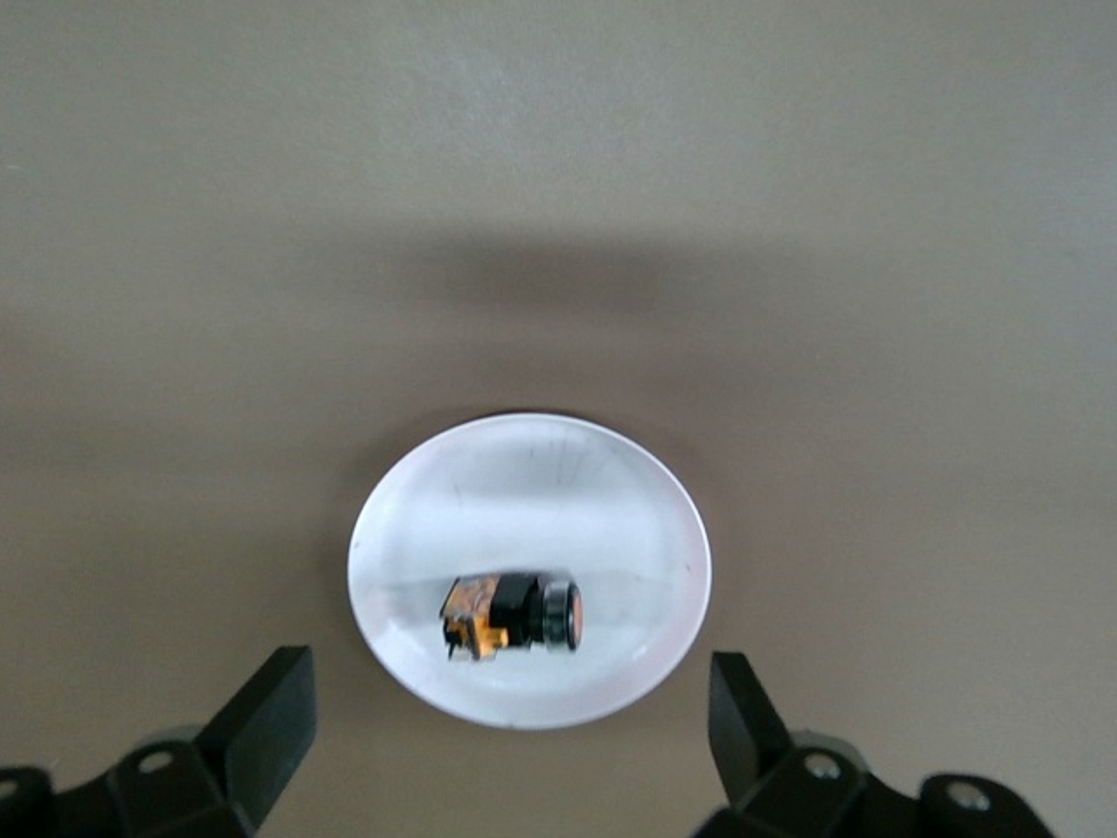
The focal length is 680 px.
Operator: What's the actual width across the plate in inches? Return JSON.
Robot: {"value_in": 7.3}
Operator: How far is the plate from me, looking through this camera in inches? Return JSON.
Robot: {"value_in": 13.6}
